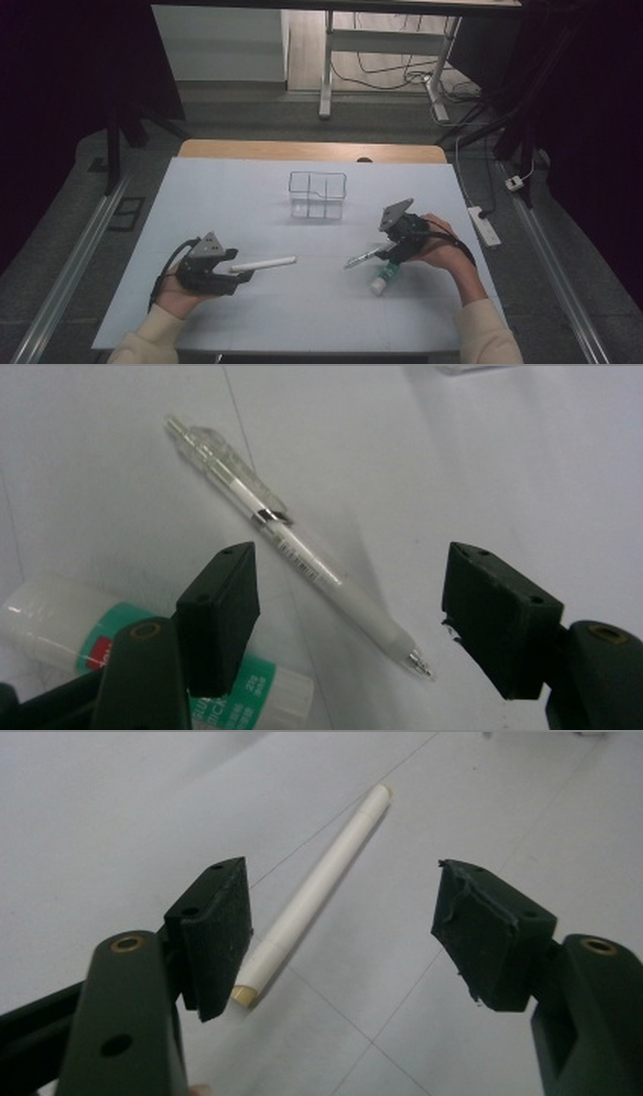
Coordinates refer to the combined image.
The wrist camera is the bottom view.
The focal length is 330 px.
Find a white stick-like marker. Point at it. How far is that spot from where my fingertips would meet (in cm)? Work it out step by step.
Where the fingertips would meet: pixel (335, 900), depth ~ 10.8 cm
White stick-like marker: pixel (319, 884), depth ~ 16.5 cm
Forward = object depth - fingertip depth = 16.5 - 10.8 = 5.7 cm
Right of the fingertips ~ -0.6 cm
Down from the fingertips ~ -1.0 cm
Straight-line distance = sqrt(forward**2 + right**2 + down**2) = sqrt(5.7**2 + (-0.6)**2 + (-1.0)**2) = 5.8 cm
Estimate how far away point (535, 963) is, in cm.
7.7
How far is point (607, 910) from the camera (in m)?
0.180
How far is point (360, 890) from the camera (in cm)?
17.3
